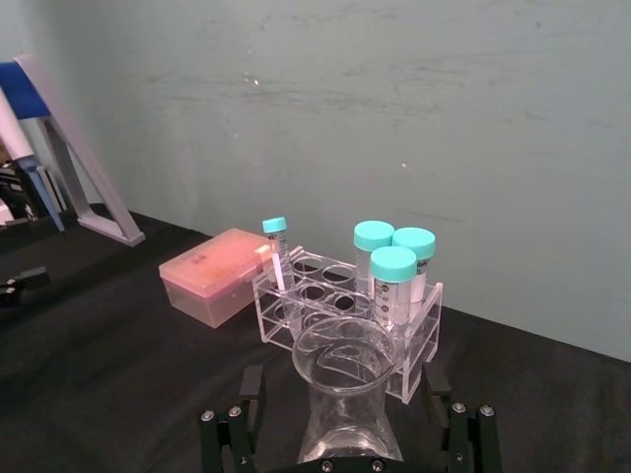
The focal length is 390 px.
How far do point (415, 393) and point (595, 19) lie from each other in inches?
19.30

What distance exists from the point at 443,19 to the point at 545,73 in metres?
0.161

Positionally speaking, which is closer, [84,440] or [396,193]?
[84,440]

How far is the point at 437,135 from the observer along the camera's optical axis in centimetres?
63.2

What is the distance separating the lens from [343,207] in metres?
0.804

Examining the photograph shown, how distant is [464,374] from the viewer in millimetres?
339

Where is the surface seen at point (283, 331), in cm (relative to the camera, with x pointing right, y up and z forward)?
(-3.2, -9.6, 39.6)

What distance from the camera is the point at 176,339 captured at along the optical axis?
406 mm

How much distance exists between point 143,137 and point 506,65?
949 mm

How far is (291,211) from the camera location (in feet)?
2.944

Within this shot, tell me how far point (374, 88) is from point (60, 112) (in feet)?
1.559

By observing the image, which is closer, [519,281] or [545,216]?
[545,216]

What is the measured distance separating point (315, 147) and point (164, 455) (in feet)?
1.997

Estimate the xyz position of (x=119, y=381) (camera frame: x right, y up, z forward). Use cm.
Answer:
(-18.3, -13.6, 36.1)

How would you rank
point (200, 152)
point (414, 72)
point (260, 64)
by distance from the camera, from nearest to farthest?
1. point (414, 72)
2. point (260, 64)
3. point (200, 152)

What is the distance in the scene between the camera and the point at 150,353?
39.0cm

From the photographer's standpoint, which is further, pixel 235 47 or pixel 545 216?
pixel 235 47

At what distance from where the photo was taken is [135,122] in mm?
1094

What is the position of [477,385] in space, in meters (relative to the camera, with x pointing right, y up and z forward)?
(0.139, -0.127, 0.329)

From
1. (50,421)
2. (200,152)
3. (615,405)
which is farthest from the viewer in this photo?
(200,152)

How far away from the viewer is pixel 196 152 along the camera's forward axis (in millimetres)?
999

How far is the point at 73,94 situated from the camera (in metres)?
1.222

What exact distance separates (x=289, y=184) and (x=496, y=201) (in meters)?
0.429
